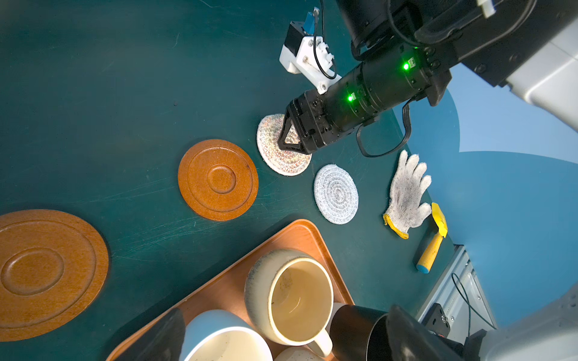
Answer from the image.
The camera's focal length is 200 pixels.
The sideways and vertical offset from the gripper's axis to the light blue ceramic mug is 5.8 centimetres to the left and 8.1 centimetres down.
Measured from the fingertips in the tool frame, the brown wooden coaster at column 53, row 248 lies 22.4 centimetres to the left, 4.2 centimetres down and 9.6 centimetres forward.
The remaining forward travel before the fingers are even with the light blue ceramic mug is 4.4 centimetres.
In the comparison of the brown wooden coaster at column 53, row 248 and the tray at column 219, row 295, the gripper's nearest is the tray.
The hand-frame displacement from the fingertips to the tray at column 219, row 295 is 8.2 centimetres to the left, 13.6 centimetres down and 12.1 centimetres forward.
